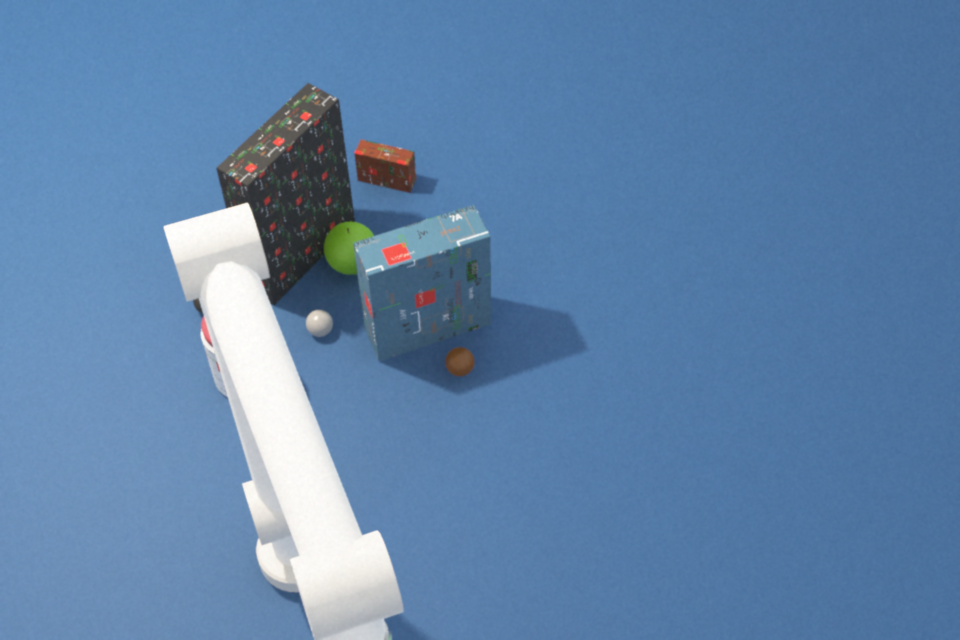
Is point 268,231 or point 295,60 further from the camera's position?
point 295,60

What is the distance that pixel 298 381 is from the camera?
1.452 metres

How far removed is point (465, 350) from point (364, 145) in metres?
0.405

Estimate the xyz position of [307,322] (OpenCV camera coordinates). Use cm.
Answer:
(-25.5, 0.4, 214.9)

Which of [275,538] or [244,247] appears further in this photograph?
[275,538]

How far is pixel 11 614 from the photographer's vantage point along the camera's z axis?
192.3 cm

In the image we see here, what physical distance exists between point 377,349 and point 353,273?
152 mm

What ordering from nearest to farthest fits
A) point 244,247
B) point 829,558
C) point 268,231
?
point 244,247, point 829,558, point 268,231

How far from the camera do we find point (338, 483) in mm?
1420

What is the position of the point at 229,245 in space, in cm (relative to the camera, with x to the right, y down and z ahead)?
(-25.2, -7.5, 146.8)

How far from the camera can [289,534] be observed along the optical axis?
1.824 m

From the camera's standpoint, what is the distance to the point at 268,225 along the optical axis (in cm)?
207.2

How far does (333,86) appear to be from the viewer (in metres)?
2.464

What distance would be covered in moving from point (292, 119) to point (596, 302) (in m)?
0.532

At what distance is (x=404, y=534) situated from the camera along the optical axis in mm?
1983

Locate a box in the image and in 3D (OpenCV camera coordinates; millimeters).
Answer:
(425, 282), at (-76, -52, 2032)

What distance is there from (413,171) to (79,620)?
0.856m

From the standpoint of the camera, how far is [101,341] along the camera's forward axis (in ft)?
7.124
